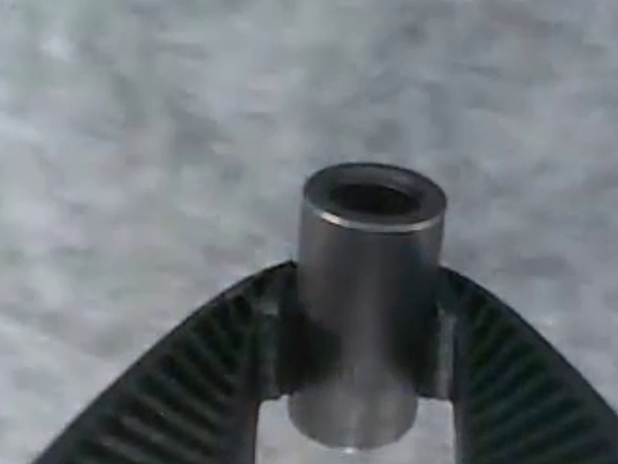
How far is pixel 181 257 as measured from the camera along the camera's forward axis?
0.142 metres

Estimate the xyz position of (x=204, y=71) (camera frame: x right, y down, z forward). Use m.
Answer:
(-0.015, -0.024, 0.128)

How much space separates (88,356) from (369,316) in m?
0.061

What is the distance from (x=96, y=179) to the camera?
0.138 m

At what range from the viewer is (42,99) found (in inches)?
5.26

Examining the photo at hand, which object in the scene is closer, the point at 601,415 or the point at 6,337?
the point at 601,415

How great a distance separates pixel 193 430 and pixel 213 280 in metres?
0.049

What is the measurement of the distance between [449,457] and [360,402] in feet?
0.152

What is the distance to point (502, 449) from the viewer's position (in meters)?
0.093

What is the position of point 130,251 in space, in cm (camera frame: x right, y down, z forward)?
(-2.8, 0.3, 14.3)

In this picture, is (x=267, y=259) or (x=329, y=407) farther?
(x=267, y=259)

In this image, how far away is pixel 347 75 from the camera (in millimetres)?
126

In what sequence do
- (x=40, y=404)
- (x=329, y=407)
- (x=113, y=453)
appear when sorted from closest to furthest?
1. (x=113, y=453)
2. (x=329, y=407)
3. (x=40, y=404)

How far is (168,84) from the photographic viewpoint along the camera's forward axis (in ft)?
0.425

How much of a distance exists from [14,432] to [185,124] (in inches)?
2.62

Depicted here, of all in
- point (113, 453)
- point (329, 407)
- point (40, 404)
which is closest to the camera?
point (113, 453)

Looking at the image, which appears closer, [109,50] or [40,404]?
[109,50]

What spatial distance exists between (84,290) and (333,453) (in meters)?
0.051

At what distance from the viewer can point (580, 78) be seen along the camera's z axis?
12.1cm

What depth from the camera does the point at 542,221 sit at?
0.132 metres

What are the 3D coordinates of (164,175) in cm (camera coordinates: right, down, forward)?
(-2.2, -0.9, 13.6)

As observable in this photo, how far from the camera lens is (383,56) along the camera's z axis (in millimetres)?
124

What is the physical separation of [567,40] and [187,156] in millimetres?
60
